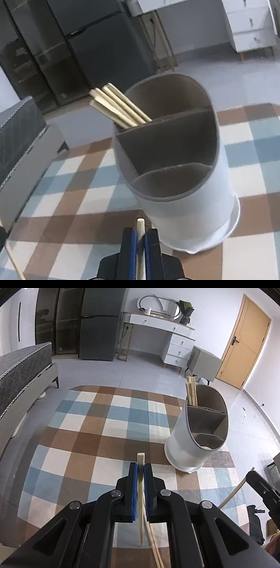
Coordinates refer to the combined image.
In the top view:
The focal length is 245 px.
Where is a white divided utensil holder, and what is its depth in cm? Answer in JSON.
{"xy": [185, 183], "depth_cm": 22.3}
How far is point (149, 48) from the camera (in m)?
1.879
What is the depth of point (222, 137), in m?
0.422
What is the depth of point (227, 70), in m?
1.559
